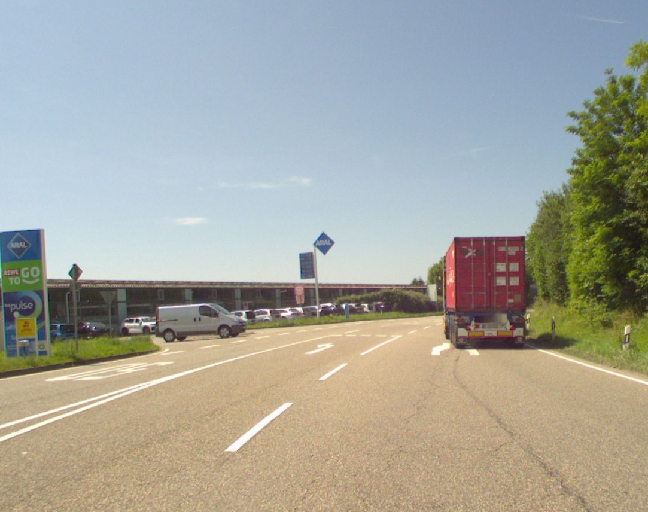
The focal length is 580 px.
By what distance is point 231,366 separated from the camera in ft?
49.8

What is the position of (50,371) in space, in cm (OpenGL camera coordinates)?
(-704, -302, -1568)

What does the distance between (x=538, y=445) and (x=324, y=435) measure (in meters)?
2.43

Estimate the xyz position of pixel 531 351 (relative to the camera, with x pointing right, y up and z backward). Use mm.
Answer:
(6865, -3128, -18388)

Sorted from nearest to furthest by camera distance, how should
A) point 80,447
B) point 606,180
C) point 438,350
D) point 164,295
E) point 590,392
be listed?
point 80,447 → point 590,392 → point 438,350 → point 606,180 → point 164,295

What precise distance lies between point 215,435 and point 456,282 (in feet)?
44.8

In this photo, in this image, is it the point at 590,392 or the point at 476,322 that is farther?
the point at 476,322

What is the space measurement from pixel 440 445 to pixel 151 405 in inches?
201

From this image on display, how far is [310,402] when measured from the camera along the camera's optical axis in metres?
9.16

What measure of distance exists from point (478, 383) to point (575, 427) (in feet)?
14.3

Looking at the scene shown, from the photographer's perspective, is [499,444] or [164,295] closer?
[499,444]

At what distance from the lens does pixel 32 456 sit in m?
6.13

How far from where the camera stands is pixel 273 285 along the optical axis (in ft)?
249

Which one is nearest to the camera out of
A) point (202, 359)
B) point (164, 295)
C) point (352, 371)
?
point (352, 371)

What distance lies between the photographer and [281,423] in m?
7.59

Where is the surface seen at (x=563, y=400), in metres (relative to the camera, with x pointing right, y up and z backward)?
(3.80, -2.25, -8.68)

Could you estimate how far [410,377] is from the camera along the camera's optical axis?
12.4 m

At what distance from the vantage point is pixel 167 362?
54.6 ft

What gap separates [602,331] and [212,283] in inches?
1990

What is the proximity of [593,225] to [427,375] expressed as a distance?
12.8 m

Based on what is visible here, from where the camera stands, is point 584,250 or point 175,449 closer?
point 175,449

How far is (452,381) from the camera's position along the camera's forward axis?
1143cm

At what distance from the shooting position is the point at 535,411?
7788mm
